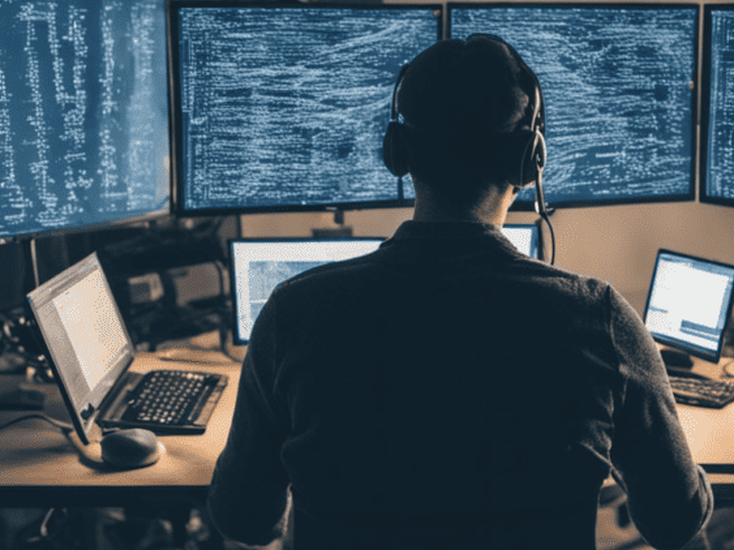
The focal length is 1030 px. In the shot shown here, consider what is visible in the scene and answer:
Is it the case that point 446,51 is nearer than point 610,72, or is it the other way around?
point 446,51

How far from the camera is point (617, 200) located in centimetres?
228

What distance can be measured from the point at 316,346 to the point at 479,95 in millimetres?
332

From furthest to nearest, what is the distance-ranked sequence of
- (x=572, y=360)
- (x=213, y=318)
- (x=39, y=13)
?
(x=213, y=318) > (x=39, y=13) > (x=572, y=360)

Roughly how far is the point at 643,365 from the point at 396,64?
1225 mm

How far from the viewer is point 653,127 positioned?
227 centimetres

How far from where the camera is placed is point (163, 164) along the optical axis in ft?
7.43

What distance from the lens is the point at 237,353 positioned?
2245 mm

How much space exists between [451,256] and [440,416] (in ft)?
0.58

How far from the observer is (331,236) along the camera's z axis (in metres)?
2.27

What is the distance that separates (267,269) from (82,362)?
0.47 m

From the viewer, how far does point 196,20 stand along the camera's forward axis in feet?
6.92

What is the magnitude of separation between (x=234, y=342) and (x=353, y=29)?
2.33 feet

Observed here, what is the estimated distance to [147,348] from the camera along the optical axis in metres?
2.31

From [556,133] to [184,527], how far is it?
130 centimetres

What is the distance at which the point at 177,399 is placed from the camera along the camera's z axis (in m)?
1.95

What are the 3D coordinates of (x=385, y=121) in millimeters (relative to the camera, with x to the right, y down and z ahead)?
(40, -329, 2214)

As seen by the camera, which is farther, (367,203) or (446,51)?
(367,203)

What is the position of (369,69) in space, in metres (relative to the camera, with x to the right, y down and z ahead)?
(0.01, -0.43, 2.18)

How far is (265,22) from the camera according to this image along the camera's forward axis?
6.97ft

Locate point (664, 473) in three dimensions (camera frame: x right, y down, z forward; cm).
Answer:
(35, 23, 118)

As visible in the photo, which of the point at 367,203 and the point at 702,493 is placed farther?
the point at 367,203

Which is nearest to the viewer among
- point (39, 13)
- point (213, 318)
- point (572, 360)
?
point (572, 360)
